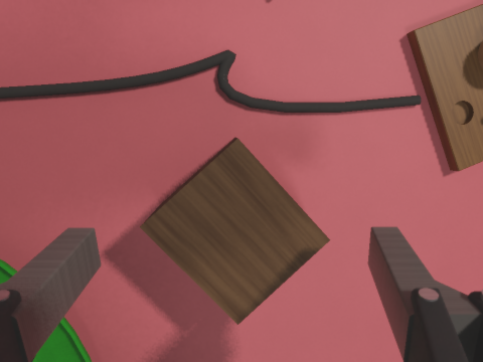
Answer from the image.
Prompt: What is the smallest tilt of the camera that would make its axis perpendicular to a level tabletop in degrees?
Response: 7

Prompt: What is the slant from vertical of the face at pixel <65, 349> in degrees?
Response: 72

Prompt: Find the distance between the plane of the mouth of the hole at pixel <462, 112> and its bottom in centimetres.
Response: 0.4

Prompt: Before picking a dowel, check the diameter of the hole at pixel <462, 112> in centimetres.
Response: 1.2

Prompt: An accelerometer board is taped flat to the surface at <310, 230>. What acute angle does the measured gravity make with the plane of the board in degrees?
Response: 90

